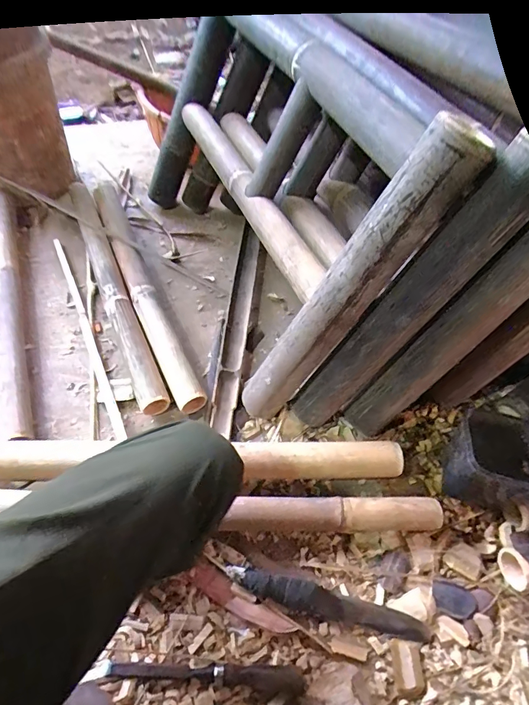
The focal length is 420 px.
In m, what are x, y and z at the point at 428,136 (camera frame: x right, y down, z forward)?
(0.172, -0.227, 0.441)

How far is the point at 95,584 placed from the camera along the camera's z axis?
14.97 inches

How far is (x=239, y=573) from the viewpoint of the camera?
0.57 meters

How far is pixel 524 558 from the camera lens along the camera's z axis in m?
0.57

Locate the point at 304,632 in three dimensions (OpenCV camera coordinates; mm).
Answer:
(53, 371, 556)

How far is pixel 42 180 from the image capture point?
3.196ft

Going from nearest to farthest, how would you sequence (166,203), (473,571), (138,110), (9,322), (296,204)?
1. (473,571)
2. (296,204)
3. (9,322)
4. (166,203)
5. (138,110)

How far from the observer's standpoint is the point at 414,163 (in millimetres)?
453

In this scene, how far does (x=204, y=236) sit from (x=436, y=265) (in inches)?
23.97

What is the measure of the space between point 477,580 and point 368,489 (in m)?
0.19

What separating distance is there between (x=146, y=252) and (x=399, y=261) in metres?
0.59

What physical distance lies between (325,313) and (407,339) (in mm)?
125

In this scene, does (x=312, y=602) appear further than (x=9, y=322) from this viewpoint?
No

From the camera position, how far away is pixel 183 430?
0.46 metres

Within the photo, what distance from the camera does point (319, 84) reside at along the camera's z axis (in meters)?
0.59

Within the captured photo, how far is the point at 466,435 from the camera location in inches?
24.33

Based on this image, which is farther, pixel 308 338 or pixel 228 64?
pixel 228 64

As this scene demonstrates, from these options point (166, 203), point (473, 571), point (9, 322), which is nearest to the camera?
point (473, 571)

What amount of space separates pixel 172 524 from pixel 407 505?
35.9cm

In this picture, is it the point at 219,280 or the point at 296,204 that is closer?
the point at 296,204

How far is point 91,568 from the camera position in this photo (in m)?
0.38

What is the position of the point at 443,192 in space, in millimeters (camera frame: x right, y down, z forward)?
(192, -172, 451)

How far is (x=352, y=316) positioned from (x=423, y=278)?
10.0 cm
